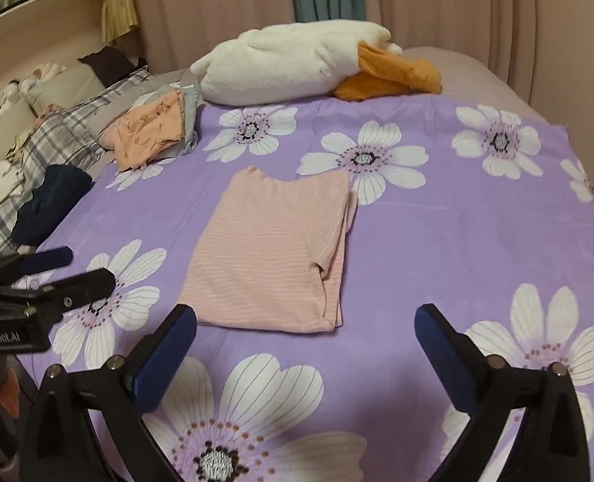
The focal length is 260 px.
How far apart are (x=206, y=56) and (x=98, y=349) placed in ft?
2.254

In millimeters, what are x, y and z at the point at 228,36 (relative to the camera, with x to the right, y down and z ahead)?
(-387, -1091, 1050)

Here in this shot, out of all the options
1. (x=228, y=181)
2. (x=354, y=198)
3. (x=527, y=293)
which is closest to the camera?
(x=527, y=293)

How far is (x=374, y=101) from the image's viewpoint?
0.501m

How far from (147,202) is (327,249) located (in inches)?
16.19

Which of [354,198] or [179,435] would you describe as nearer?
[179,435]

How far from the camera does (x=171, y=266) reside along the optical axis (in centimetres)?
34.7

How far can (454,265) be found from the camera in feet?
0.890

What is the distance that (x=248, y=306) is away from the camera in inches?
10.57

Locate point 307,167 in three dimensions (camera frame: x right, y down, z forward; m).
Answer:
(0.019, -0.132, 0.462)

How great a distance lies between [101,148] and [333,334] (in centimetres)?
113.9

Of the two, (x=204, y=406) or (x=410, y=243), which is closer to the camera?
(x=204, y=406)

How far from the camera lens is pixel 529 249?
0.255 meters

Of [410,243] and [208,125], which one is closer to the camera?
[410,243]

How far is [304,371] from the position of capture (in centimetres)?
22.6

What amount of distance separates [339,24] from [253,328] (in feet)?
2.059

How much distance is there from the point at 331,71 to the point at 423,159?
27.8cm

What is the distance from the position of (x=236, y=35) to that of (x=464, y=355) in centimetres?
153.6

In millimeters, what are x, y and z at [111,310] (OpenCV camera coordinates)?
(-271, 103, 302)

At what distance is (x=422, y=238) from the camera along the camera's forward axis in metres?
0.310

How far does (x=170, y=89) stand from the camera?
592 mm

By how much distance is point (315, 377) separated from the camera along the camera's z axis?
0.720ft

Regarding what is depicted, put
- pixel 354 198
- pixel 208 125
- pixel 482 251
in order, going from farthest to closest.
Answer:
pixel 208 125 → pixel 354 198 → pixel 482 251
